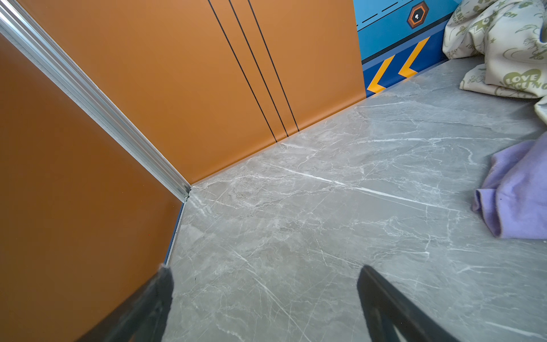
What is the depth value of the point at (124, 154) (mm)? Roughly 495 mm.
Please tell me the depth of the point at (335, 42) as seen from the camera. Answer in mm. Roughly 454 mm.
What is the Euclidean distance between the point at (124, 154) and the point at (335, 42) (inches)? Roughly 23.1 in.
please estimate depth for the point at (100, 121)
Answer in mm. Roughly 463 mm.
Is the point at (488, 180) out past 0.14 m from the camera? Yes.
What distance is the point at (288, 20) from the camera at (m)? Roughly 0.420 m.
